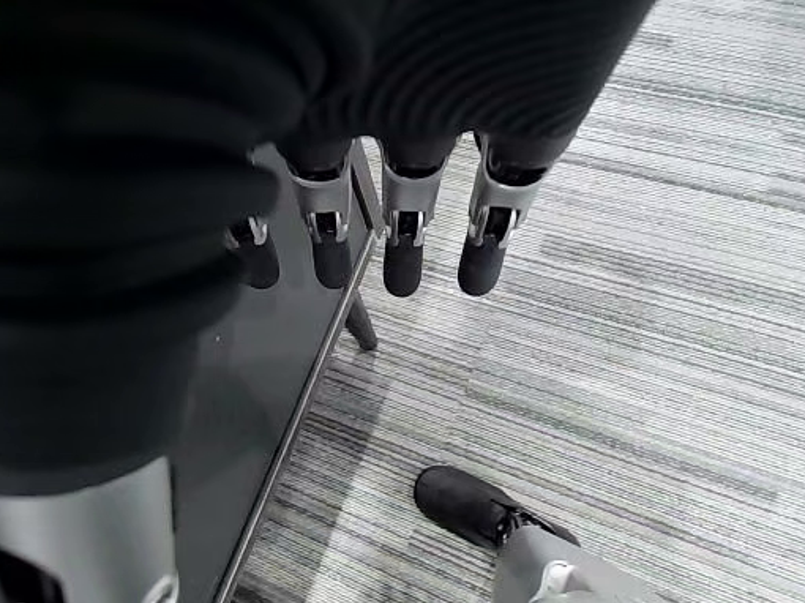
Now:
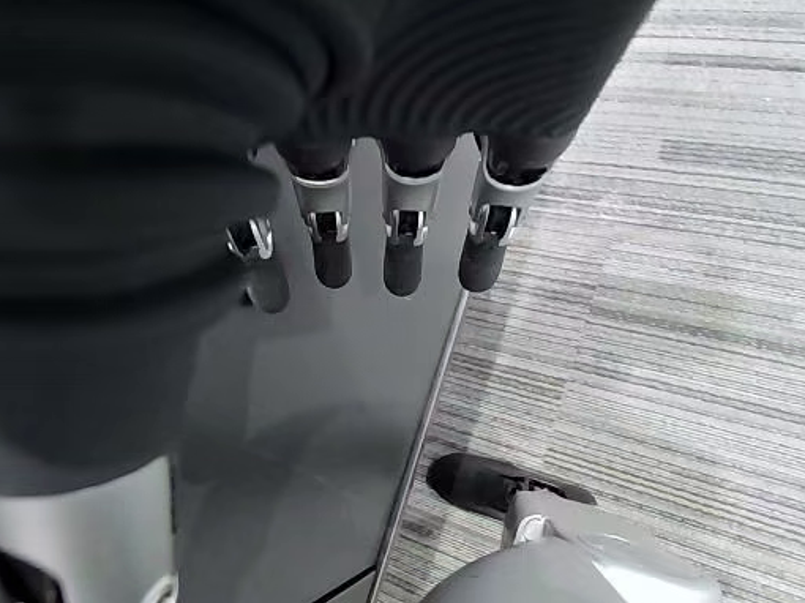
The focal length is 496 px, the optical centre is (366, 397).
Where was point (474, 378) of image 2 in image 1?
[349, 449]
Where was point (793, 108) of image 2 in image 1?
[661, 218]
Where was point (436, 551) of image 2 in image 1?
out of view
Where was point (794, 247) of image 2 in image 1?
[650, 352]
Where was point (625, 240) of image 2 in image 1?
[502, 327]
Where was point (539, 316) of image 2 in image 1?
[416, 393]
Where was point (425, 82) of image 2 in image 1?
on the gripper
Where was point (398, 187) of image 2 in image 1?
on the gripper
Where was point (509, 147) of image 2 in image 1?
on the gripper
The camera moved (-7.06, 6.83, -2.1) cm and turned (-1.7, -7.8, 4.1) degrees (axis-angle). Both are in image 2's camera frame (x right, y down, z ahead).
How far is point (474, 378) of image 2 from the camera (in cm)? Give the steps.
Match in image 1: (349, 449)
Lens distortion: small
Corrected for the turn = (349, 449) rotated by (1.7, 7.8, -4.1) degrees = (420, 433)
Parallax in y = 433 - 378 = 55 px
Pixels from centre = 433 - 397 = 36 px
Depth = (focal length · move down - pixels from centre · move ahead) / parallax = (496 · 6.83 - 36 · (-2.1)) / 55 = (3387.68 - (-75.6)) / 55 = 3463.28 / 55 = 63.0 cm
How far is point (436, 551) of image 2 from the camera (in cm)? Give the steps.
Match in image 1: out of view, so can't triangulate
Depth ≈ 59.9 cm
